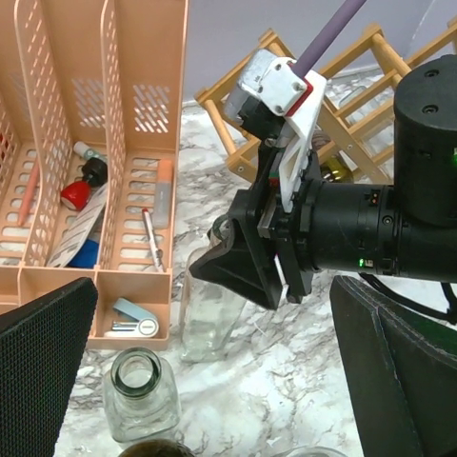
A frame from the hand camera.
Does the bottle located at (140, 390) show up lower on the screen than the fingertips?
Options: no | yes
yes
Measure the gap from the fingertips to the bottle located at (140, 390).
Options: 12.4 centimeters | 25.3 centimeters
12.4 centimeters
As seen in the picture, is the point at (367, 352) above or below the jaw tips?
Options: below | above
below
